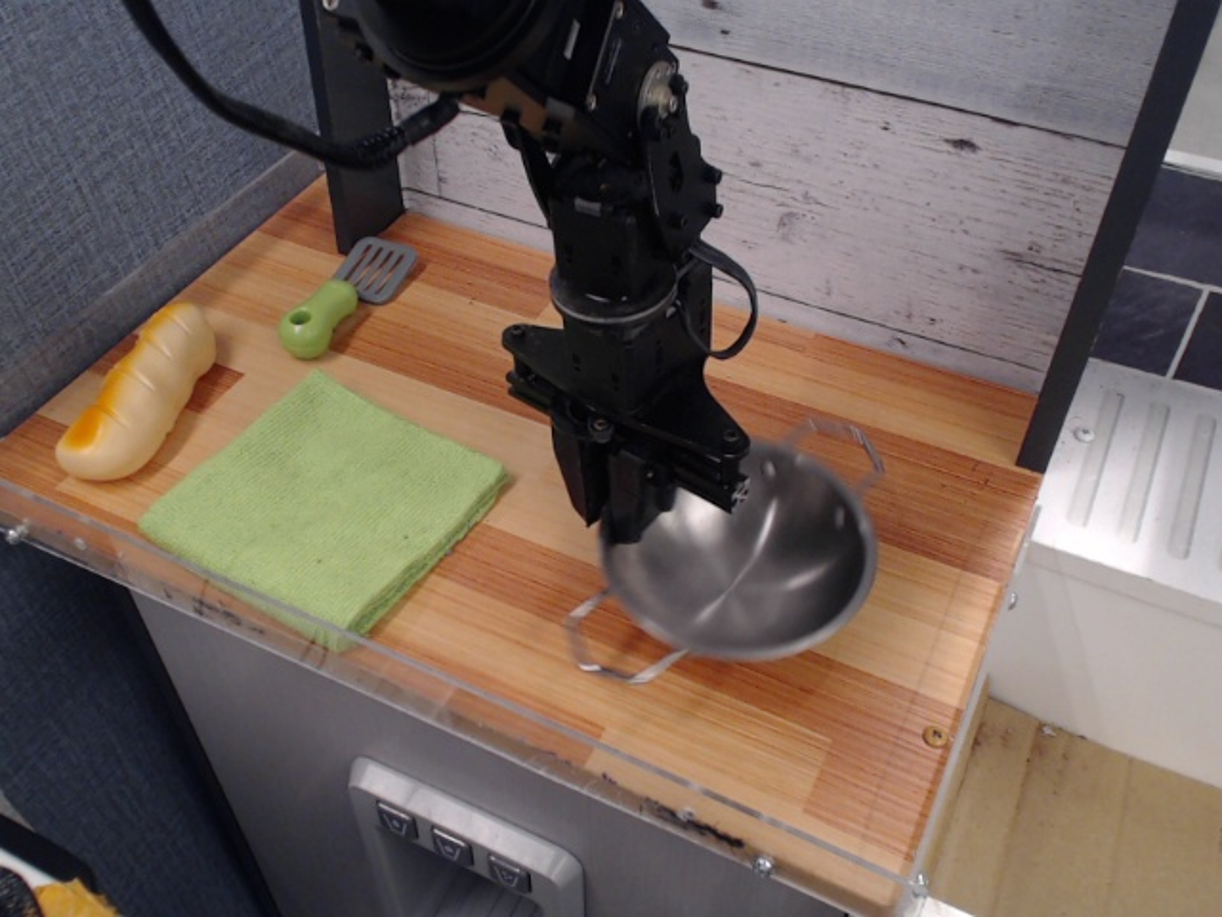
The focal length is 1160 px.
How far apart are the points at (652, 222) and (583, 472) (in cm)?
11.2
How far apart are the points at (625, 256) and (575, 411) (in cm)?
8.2
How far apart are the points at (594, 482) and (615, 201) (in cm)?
13.0
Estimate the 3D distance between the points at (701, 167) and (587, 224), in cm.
3.8
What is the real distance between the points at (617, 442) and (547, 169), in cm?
10.5
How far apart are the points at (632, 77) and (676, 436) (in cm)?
12.4
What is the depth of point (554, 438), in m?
0.41
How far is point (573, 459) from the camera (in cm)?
41.5
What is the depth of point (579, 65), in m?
0.28
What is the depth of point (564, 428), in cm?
40.6
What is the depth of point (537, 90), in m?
0.27
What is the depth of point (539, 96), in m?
0.27
